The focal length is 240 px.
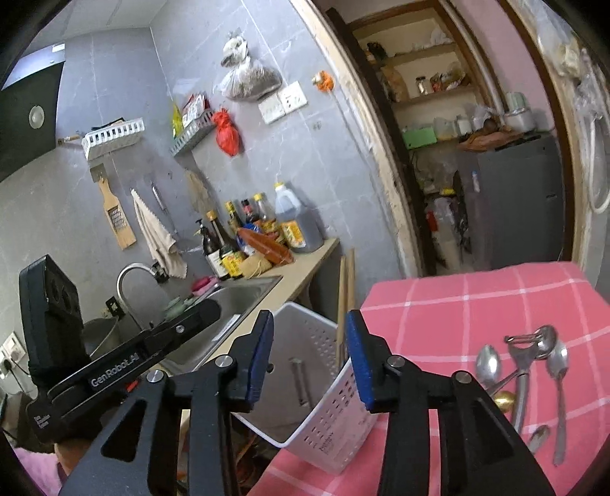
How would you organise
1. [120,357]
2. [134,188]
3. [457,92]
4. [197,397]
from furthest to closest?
[457,92]
[134,188]
[120,357]
[197,397]

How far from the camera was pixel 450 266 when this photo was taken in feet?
4.918

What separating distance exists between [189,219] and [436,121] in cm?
184.5

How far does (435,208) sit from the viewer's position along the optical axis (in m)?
1.409

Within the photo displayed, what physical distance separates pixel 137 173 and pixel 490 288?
1126 millimetres

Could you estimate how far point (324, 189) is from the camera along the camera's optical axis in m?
0.752

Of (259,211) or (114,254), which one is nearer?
(114,254)

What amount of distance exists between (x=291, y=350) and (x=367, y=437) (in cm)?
14.6

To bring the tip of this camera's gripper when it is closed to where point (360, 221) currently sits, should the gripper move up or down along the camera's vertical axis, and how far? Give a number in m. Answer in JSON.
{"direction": "up", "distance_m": 0.155}

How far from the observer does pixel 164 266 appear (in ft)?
2.442

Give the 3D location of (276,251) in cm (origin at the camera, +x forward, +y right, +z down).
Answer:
(75.4, -9.5, -1.9)

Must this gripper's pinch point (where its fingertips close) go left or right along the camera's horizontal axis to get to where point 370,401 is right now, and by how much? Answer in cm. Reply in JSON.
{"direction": "right", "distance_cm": 2.1}

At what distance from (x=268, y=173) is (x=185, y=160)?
1.483ft

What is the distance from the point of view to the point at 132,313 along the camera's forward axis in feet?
1.882

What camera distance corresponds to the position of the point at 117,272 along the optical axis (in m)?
0.627

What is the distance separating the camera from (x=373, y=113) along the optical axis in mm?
591

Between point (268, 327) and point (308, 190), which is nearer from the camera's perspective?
point (268, 327)

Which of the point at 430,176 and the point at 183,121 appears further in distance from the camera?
the point at 430,176

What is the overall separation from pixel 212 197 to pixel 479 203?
1.289 m

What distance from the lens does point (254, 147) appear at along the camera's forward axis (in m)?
0.784

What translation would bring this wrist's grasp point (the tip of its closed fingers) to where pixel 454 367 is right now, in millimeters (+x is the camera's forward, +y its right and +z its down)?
(106, 190, 106)

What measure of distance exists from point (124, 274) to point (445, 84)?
2.217m

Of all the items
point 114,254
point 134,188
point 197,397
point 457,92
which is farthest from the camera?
point 457,92

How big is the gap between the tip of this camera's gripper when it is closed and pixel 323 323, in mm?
85

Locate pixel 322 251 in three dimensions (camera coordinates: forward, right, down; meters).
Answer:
(0.761, 0.052, -0.020)

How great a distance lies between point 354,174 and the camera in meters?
0.681

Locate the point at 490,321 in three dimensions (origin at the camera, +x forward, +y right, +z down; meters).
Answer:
(0.249, 0.262, 0.092)
